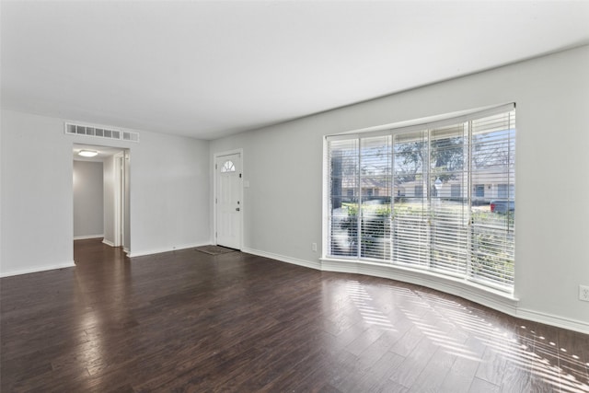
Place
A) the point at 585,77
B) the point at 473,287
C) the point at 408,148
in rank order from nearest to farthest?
the point at 585,77 → the point at 473,287 → the point at 408,148

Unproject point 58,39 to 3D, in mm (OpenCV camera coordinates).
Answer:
(-1960, -1306, 2184)

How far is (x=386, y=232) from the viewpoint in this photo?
3.96 meters

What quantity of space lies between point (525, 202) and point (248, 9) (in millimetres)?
3098

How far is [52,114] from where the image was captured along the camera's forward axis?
14.0 feet

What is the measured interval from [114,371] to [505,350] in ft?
9.93

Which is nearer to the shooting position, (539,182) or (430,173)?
(539,182)

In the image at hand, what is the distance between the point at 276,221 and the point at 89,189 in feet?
20.4

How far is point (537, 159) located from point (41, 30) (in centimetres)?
451

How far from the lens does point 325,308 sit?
9.54ft

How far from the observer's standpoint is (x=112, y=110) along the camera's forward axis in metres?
4.10

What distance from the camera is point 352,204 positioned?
4.24 m

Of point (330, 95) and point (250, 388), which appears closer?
point (250, 388)

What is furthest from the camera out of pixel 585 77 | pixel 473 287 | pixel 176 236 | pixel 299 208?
pixel 176 236

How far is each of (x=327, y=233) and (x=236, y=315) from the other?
2.11 metres

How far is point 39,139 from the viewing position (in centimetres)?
433

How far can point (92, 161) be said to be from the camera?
7680 mm

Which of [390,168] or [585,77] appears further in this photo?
[390,168]

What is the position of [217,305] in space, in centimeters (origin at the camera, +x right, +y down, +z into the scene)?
(-88, 125, 302)

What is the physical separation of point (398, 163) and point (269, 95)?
207 centimetres

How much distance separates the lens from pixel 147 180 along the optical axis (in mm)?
5539

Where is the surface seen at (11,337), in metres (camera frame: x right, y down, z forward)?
(-2.54, 1.26, 2.36)

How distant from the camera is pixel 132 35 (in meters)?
2.14
